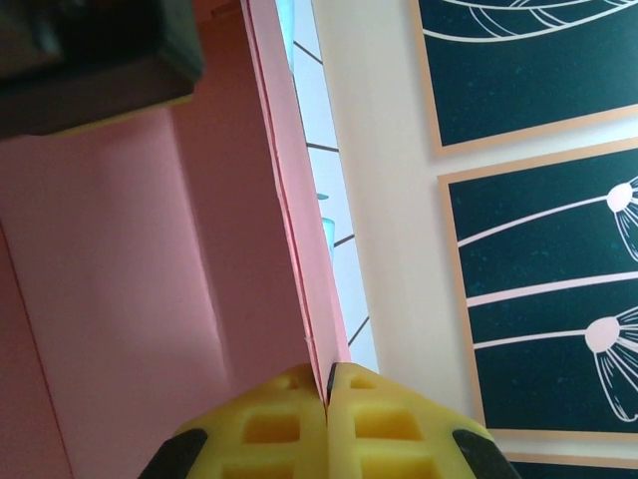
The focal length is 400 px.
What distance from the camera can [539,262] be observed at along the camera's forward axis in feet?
1.437

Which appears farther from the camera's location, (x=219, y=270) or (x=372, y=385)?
(x=219, y=270)

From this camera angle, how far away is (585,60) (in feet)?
1.299

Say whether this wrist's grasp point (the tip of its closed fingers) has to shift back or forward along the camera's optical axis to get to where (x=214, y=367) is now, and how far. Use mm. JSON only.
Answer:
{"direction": "forward", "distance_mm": 28}

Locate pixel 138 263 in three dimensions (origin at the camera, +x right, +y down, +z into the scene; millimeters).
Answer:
(-54, 6, 118)

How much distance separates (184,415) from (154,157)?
3.18 inches

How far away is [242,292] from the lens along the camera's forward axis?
11.6cm

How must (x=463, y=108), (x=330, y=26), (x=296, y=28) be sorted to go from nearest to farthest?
(x=296, y=28)
(x=463, y=108)
(x=330, y=26)

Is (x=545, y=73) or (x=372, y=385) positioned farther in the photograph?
(x=545, y=73)

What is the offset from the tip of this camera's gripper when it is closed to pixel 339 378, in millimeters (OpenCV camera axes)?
(2, -7, -12)

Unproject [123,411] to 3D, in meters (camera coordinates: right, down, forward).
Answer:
(-0.065, 0.055, 0.129)

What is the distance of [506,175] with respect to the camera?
0.436 m

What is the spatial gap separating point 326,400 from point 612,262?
46.1cm

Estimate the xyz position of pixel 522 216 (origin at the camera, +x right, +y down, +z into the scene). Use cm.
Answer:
(22.8, -3.1, 43.7)

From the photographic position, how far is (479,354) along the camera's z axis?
475 mm

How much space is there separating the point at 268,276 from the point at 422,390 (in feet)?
1.486

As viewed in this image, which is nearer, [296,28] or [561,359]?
[296,28]

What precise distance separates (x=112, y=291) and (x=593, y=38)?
487mm

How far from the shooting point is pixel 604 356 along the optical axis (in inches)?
16.93

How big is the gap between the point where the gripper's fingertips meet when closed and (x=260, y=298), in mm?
35

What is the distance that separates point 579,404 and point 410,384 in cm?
19.0

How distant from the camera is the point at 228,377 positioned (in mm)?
121

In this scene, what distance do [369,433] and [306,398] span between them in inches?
0.51

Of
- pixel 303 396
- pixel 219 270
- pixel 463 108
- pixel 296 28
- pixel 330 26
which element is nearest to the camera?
pixel 303 396

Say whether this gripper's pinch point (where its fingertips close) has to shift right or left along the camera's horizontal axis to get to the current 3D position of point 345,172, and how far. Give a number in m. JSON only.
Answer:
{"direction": "right", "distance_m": 0.030}

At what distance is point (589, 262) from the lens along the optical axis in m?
0.421

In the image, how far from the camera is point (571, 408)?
17.69 inches
